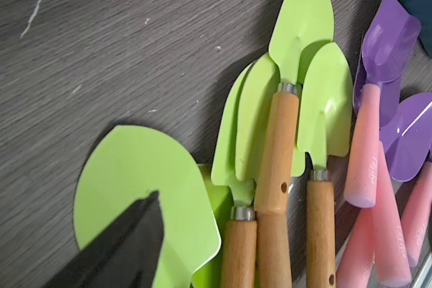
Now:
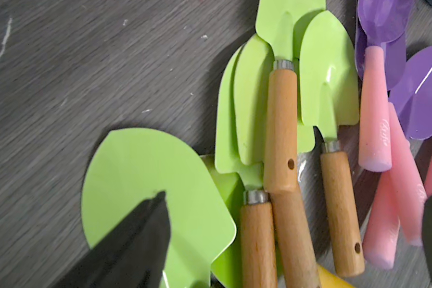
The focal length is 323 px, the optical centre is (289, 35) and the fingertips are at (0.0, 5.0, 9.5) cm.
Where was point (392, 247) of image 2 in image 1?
[364, 283]
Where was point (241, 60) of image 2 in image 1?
[249, 77]
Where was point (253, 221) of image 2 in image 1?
[238, 237]
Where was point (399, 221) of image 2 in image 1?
[374, 258]
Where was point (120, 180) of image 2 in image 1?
[118, 176]
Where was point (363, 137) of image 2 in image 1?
[352, 171]
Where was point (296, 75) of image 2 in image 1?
[298, 100]
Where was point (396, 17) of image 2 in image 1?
[394, 60]
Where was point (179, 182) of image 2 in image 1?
[174, 187]
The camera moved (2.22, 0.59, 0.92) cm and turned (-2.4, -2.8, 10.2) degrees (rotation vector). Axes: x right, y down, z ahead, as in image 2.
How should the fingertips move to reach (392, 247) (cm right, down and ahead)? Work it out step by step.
Same point in image 1: (364, 283)
Lens distortion: small, but non-square pixels can throw off triangulation
Depth ≈ 24.1 cm
Right of the camera ≈ 7.7 cm
Down from the camera ≈ 14.8 cm
Offset = (right, down, depth) - fingertips = (7.7, 14.8, 24.1) - (0.0, 5.0, 9.5) = (7.7, 9.8, 14.6) cm
Between the fingers? no
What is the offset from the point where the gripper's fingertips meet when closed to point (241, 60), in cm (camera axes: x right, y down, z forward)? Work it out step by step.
Same point in image 1: (249, 77)
Lens distortion: small
With the camera's turn undone = (249, 77) rotated by (2.4, 2.8, -10.2) degrees = (272, 68)
Shift in x = 272 - 241 = 31 px
Pixels from centre = 272 - 289 = -17 px
Depth = (focal length * move right - pixels from centre * move ahead) / shift = (323 * 2.22 - (-17) * 0.92) / 31 = (717.06 - (-15.64)) / 31 = 732.7 / 31 = 23.6 cm
Right of the camera = (x - centre x) * depth / focal length = (241 - 289) * 23.6 / 323 = -3.5 cm
Down from the camera = (y - centre y) * depth / focal length = (60 - 35) * 23.6 / 323 = 1.8 cm
Offset = (right, down, depth) - fingertips = (-3.5, 1.8, 23.6) - (0.0, 5.0, 9.5) = (-3.5, -3.2, 14.1) cm
Between the fingers? no
